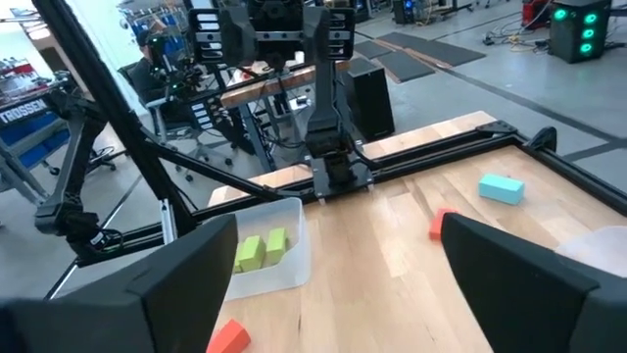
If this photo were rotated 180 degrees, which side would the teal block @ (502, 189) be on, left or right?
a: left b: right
a

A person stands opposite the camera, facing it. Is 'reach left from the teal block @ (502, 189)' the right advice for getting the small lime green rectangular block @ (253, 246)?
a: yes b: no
b

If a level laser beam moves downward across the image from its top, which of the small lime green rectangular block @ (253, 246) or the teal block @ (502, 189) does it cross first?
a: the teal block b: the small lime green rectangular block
a

